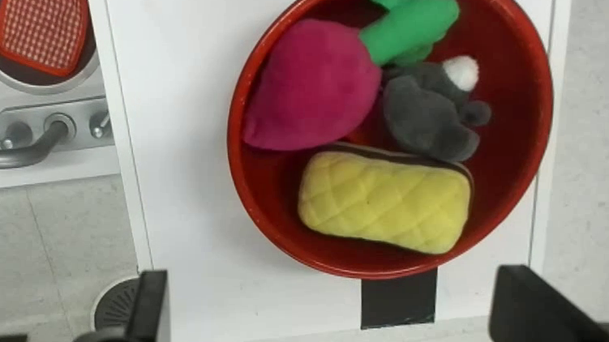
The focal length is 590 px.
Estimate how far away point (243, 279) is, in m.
0.376
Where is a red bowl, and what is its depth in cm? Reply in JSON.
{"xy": [520, 110], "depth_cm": 29.7}
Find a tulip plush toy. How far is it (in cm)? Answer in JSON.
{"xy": [315, 87], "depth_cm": 27.6}
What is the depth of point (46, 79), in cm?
68.5
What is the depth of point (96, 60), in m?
0.675
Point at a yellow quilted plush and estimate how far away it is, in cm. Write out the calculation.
Pixel: (384, 199)
Endpoints: (300, 185), (468, 217)
Size in pixels = √((468 − 300)² + (217 − 185)²) = 171 px
True size ≈ 8.3 cm
Distance from the camera = focal length × true size ÷ size in pixels = 590 × 8.3 ÷ 171 = 28.6 cm
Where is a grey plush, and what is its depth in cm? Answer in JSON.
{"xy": [429, 113], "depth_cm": 28.9}
